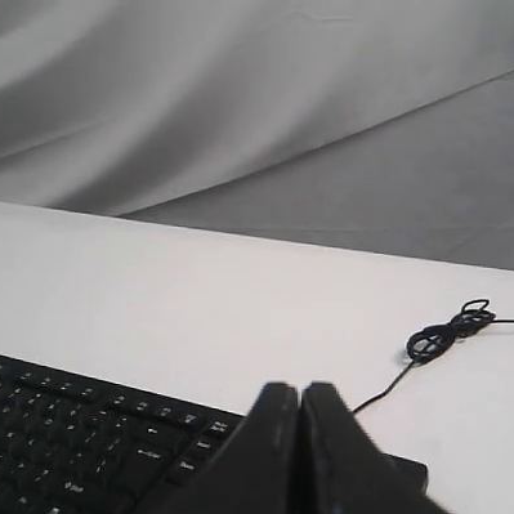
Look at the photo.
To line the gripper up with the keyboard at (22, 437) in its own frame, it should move 6.8 inches left and 6.5 inches down.
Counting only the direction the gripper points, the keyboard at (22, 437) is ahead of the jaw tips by 10.2 inches.
